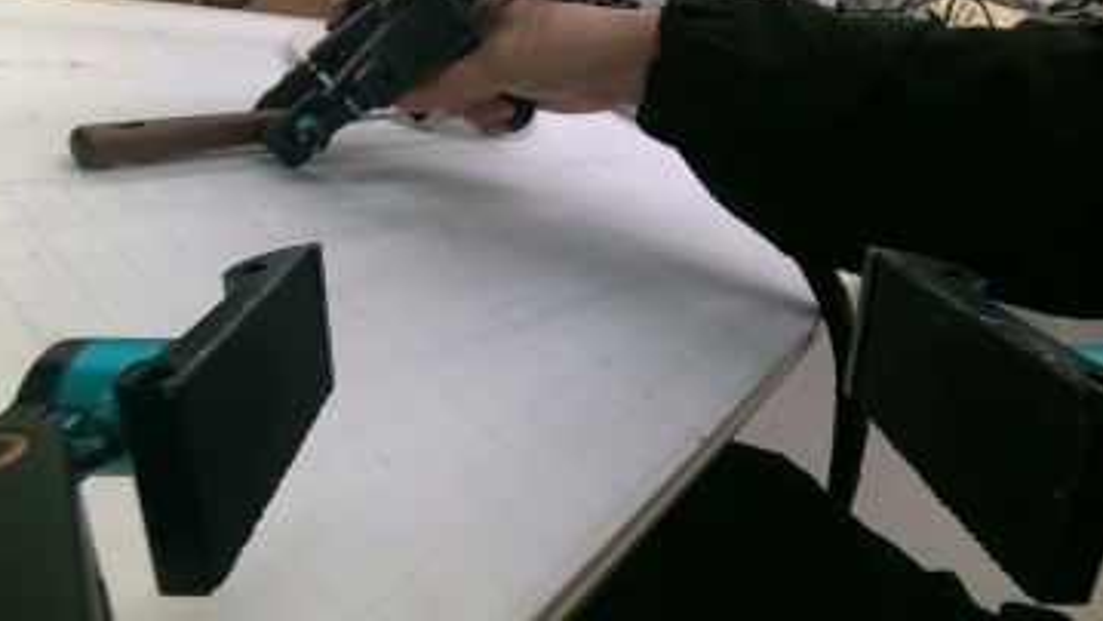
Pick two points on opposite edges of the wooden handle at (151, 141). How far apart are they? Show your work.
Actual size ≈ 8.4 cm
Edge pixels: (71, 148), (258, 132)
Size in the image = √((258 - 71)² + (148 - 132)²) = 188 px
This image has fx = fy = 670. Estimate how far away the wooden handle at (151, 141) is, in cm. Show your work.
Distance from the camera = focal length × actual size / size in the image = 670 × 8.4 / 188 = 29.9 cm
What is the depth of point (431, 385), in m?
0.239
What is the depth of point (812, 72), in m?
0.330
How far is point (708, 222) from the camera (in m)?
0.506
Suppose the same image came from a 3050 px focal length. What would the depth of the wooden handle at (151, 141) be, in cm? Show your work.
Distance from the camera = focal length × actual size / size in the image = 3050 × 8.4 / 188 = 136.3 cm
